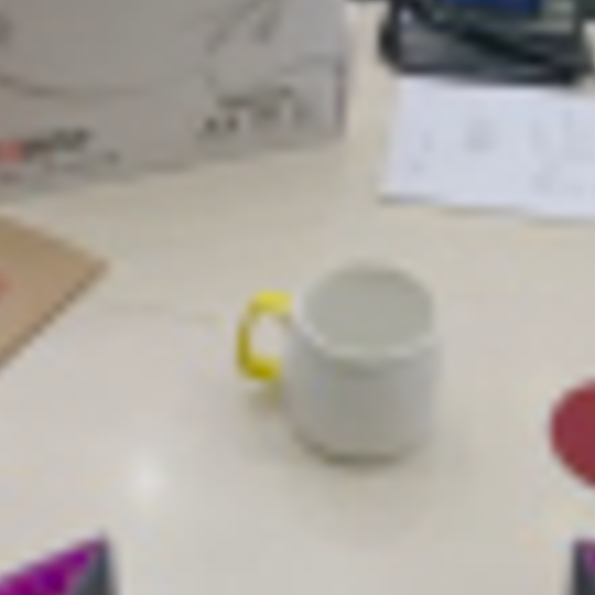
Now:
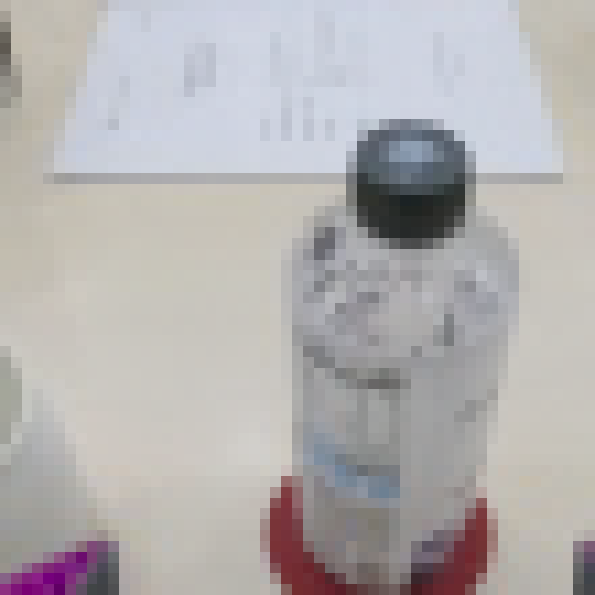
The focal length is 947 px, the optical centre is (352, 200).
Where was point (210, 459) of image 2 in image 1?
[511, 383]
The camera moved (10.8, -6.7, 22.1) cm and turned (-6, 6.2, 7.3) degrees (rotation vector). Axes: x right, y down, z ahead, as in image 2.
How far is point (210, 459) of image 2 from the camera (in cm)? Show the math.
Same point in image 1: (511, 383)
Lens distortion: too large to triangulate
Depth ≈ 39.2 cm
